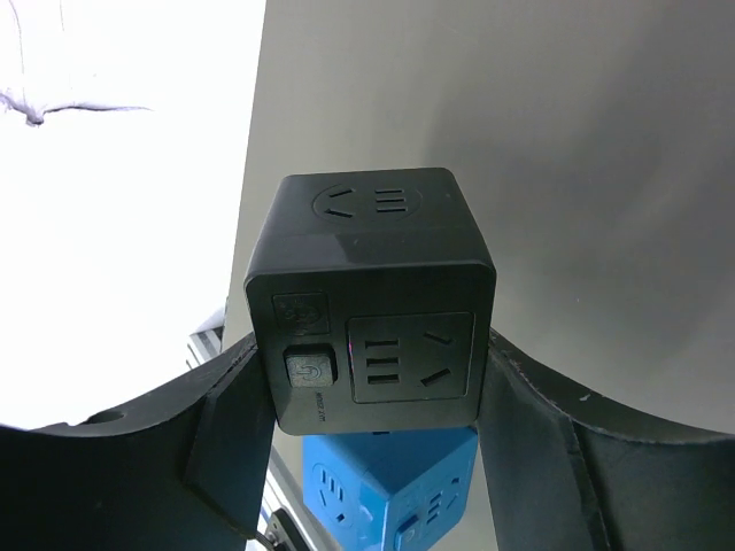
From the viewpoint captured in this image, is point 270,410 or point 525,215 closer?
point 270,410

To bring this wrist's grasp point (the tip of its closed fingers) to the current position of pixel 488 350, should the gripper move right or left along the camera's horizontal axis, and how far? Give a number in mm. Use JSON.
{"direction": "right", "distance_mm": 30}

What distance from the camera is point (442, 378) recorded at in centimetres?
12.0

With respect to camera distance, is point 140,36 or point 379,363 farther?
point 140,36

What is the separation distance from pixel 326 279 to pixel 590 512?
6.7cm

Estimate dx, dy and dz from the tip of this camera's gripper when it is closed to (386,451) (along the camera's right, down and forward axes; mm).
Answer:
(5, 57, 44)

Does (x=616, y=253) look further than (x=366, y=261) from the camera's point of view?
Yes

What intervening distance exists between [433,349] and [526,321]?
0.078 metres

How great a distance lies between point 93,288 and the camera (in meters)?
0.402

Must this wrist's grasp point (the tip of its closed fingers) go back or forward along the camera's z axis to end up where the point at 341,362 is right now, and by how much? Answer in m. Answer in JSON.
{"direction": "back", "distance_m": 0.033}

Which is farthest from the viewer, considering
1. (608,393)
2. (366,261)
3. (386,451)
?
(386,451)

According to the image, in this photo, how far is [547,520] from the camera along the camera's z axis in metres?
0.082

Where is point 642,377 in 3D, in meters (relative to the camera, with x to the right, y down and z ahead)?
(0.090, 0.034, 0.149)

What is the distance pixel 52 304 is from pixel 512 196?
0.401 m

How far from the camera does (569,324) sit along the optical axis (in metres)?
0.165

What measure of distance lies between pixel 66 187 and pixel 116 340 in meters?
0.190

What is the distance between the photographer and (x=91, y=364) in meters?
0.463

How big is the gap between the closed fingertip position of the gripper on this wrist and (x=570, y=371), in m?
0.078

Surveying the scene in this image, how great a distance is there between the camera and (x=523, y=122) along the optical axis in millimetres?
161

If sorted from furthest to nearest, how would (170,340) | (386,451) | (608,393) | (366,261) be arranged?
(170,340) > (386,451) > (608,393) > (366,261)

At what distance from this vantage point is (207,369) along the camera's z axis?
0.102 meters

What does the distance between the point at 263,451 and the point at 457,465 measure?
11.5 centimetres

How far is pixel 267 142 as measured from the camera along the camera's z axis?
0.297 metres

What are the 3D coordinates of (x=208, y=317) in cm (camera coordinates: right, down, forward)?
(-19.1, 4.8, 51.9)

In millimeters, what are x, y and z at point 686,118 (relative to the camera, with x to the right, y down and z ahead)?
(88, -44, 125)

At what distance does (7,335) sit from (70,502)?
43.2cm

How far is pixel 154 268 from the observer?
426 millimetres
